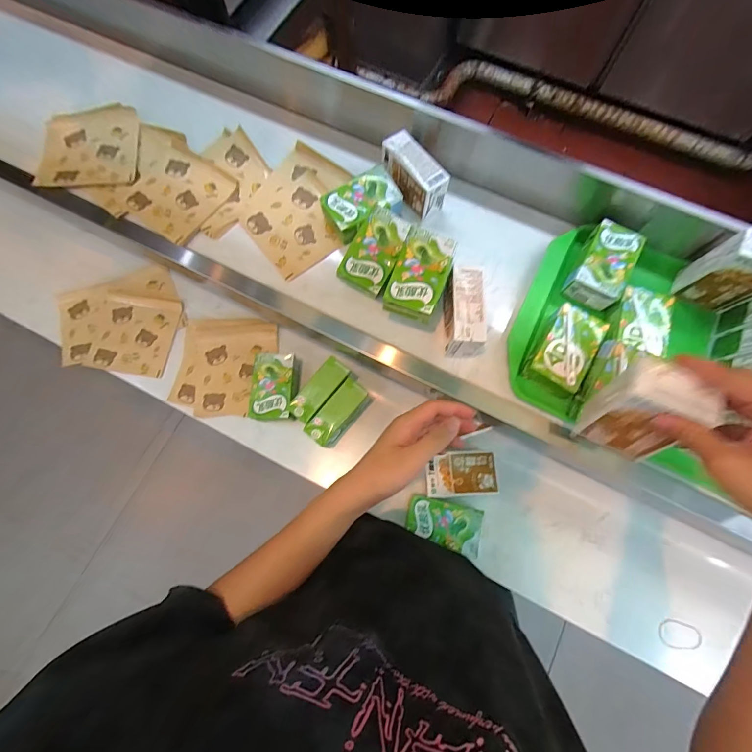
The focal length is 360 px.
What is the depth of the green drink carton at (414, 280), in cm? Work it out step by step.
Opposite edges: (435, 234), (401, 315)
Actual size ≈ 11.3 cm
Apparent size = √((435 - 401)² + (315 - 234)²) = 88 px
Depth = focal length × actual size / apparent size = 360 × 11.3 / 88 = 46.2 cm
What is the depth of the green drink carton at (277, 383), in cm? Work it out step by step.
Opposite edges: (273, 353), (273, 420)
Actual size ≈ 11.1 cm
Apparent size = 420 - 353 = 67 px
Depth = focal length × actual size / apparent size = 360 × 11.1 / 67 = 59.6 cm
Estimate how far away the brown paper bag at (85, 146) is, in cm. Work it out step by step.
Opposite edges: (42, 147), (138, 147)
Actual size ≈ 16.5 cm
Apparent size = 138 - 42 = 96 px
Depth = focal length × actual size / apparent size = 360 × 16.5 / 96 = 61.9 cm
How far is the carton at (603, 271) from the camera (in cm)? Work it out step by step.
Opposite edges: (622, 226), (584, 306)
Actual size ≈ 12.6 cm
Apparent size = √((622 - 584)² + (306 - 226)²) = 89 px
Depth = focal length × actual size / apparent size = 360 × 12.6 / 89 = 51.0 cm
